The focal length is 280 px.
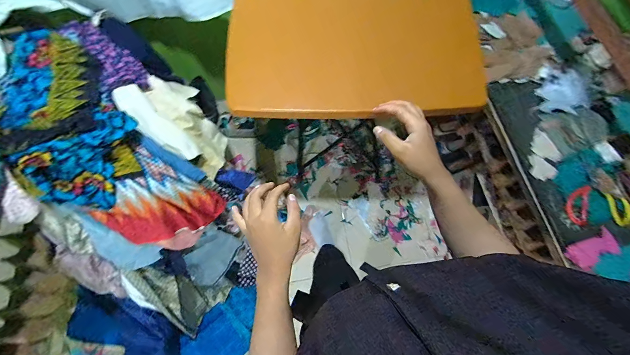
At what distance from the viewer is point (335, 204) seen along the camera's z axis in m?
1.44

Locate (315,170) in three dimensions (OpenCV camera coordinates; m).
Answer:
(0.001, -0.035, 1.483)

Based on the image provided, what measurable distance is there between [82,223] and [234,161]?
0.79 meters

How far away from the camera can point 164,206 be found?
83.1cm

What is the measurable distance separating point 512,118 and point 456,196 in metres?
0.63

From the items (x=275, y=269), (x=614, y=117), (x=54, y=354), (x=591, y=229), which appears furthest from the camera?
(x=54, y=354)

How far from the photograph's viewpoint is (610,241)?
703mm

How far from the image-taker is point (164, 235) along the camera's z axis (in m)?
0.87

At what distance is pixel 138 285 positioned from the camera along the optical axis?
0.95 metres

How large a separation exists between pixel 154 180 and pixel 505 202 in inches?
46.81

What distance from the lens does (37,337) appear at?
1053mm

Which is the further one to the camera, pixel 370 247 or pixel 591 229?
pixel 370 247

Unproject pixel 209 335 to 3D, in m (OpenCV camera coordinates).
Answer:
(-0.447, 0.664, 1.167)

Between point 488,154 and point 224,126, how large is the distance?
1.24 metres

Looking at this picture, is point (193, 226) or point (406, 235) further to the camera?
point (406, 235)

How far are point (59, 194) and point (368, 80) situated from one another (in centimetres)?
111.0

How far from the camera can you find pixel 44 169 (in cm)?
67.9

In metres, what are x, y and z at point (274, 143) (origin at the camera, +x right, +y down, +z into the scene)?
(-0.230, -0.194, 1.589)

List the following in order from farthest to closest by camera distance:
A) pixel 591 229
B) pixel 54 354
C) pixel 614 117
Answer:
pixel 54 354 > pixel 614 117 > pixel 591 229

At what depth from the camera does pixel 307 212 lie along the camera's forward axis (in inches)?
55.83

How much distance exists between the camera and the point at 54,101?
2.258 ft

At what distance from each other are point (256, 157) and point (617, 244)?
4.712ft

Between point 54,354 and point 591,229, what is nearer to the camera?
point 591,229
